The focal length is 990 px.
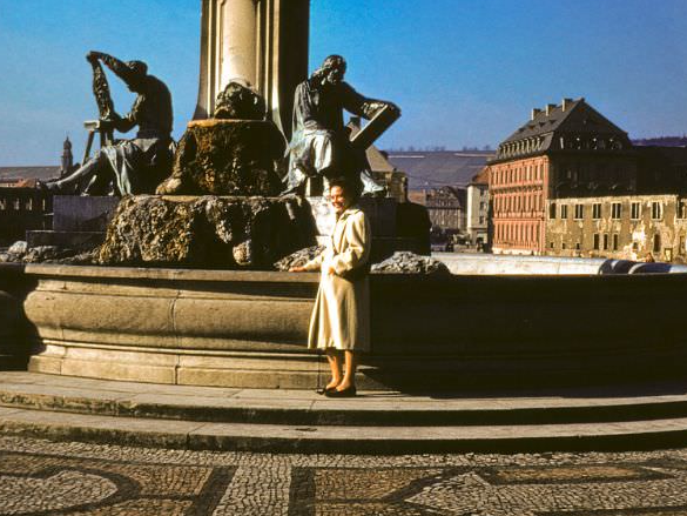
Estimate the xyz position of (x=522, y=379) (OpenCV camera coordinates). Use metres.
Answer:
(1.39, 0.94, 7.65)

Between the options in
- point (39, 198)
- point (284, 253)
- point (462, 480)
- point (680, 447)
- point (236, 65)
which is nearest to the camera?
point (462, 480)

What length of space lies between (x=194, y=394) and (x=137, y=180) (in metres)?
6.58

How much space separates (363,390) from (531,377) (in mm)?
1362

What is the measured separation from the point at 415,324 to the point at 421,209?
4288 millimetres

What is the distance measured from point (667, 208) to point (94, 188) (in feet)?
200

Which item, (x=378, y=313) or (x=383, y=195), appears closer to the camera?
(x=378, y=313)

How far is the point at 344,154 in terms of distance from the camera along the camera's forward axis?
455 inches

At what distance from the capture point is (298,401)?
6841mm

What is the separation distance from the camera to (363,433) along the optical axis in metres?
6.34

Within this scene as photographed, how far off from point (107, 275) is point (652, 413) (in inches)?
164

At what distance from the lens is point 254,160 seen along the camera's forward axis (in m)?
11.4

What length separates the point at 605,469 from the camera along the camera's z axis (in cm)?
587

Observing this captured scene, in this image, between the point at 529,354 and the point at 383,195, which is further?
the point at 383,195

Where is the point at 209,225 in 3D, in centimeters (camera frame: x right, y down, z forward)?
(-133, -33, 989)

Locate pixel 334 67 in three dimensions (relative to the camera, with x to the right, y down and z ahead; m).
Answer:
(-0.11, -2.26, 11.79)

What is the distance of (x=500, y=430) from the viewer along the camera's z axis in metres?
6.53

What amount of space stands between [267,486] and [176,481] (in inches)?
19.6

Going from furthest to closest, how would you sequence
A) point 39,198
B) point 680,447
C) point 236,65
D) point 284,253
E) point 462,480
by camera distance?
point 39,198 → point 236,65 → point 284,253 → point 680,447 → point 462,480

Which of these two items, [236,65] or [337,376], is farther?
[236,65]

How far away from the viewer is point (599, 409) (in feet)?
22.8

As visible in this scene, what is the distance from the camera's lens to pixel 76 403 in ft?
22.4

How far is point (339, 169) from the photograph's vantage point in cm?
1142
